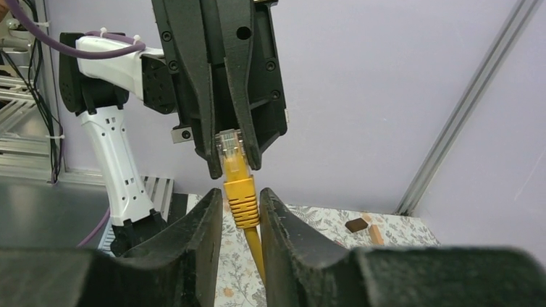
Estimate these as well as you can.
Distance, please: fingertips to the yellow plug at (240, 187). 16 mm
